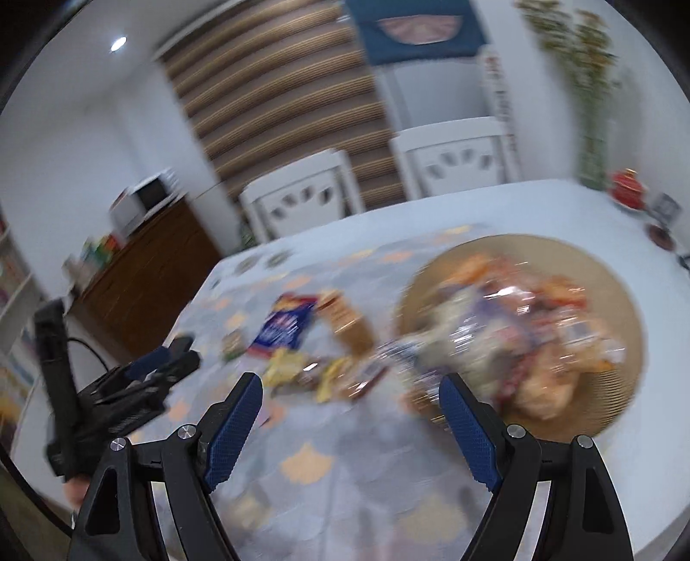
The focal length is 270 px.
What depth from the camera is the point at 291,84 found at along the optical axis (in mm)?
1093

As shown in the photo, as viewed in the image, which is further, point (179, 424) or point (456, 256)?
point (179, 424)

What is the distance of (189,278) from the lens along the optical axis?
1.42 m

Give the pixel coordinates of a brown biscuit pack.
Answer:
(349, 324)

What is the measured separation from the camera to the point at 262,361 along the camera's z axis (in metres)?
0.36

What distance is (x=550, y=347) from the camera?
18.7cm

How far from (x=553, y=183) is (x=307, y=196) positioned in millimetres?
676

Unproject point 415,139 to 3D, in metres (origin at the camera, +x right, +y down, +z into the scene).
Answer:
(0.179, -0.421, 0.572)

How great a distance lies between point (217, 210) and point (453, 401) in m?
2.00

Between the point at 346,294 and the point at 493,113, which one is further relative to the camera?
the point at 493,113

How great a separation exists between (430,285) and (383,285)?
4.60 inches

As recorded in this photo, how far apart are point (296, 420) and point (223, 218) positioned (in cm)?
185.4

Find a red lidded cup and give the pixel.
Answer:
(627, 187)

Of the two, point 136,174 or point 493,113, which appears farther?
point 136,174

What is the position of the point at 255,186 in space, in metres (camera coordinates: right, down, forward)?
(-0.268, -0.347, 0.708)

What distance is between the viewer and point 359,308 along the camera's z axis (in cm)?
37.3

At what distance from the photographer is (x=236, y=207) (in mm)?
1708

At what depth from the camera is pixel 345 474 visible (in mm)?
211

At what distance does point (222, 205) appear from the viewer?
1678mm

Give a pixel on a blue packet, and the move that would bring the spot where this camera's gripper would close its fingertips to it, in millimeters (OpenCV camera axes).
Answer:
(283, 325), offset (-88, -5, 235)

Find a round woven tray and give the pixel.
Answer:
(621,380)
